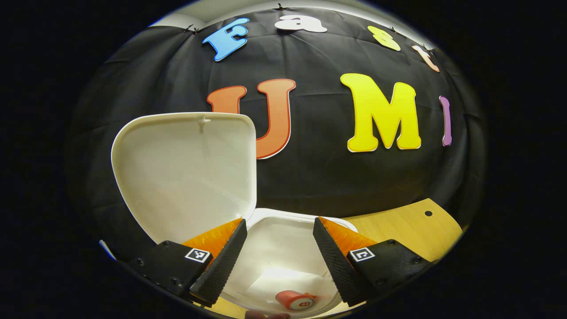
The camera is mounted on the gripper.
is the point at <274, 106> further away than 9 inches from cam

yes

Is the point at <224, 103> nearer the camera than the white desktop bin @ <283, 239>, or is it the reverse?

The white desktop bin @ <283, 239> is closer to the camera.

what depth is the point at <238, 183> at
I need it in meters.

0.187 meters from the camera.

